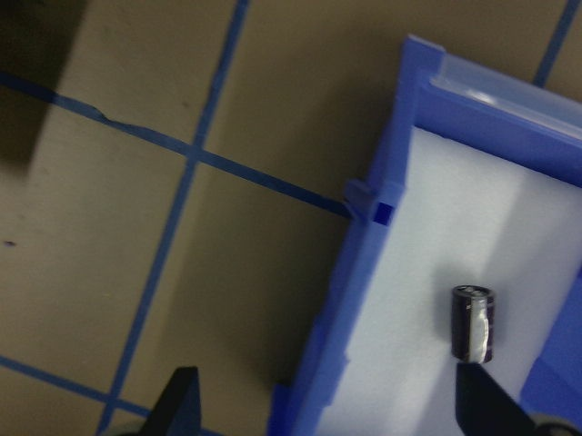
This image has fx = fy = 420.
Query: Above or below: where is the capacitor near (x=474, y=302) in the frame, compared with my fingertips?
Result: above
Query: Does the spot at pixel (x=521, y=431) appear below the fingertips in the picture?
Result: yes
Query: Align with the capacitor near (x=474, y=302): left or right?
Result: right
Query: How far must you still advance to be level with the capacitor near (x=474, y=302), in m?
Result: 0.167
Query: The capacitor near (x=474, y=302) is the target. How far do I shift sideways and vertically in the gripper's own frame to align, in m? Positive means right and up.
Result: 0.129, -0.023
